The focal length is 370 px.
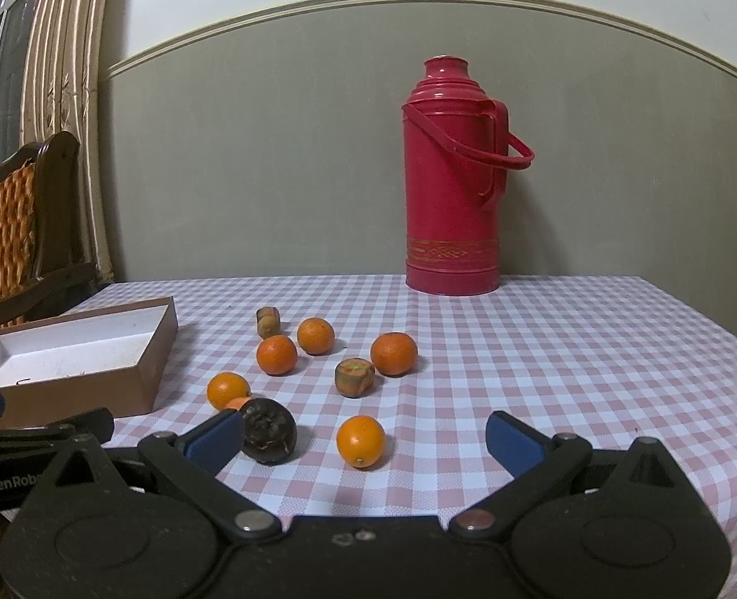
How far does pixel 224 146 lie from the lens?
66.1cm

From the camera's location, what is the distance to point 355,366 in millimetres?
302

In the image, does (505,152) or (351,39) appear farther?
(351,39)

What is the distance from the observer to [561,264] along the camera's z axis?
63.6 centimetres

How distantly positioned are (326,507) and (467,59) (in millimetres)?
692

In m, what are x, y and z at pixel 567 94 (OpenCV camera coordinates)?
(0.364, -0.382, 0.543)

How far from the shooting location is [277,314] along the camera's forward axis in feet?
1.422

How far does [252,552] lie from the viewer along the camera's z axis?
1.81 inches

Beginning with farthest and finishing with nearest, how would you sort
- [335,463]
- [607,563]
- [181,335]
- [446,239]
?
1. [446,239]
2. [181,335]
3. [335,463]
4. [607,563]

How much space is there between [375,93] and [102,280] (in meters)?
0.727

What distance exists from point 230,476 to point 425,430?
5.32 inches

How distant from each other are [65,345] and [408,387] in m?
0.462

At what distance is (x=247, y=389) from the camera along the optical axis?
0.276m

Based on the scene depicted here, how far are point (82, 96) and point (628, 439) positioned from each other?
112.1cm

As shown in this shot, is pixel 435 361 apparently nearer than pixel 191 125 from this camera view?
Yes

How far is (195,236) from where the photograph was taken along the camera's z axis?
0.725 meters

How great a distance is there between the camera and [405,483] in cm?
20.0

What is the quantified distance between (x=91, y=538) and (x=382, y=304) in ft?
1.562

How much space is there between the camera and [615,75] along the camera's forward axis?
509 millimetres

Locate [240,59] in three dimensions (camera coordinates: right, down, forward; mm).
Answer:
(-252, -483, 603)

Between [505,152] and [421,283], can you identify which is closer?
[505,152]

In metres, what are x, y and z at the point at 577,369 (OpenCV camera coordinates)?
(0.198, 0.063, 0.310)

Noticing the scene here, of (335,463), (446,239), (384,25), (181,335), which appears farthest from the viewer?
(384,25)
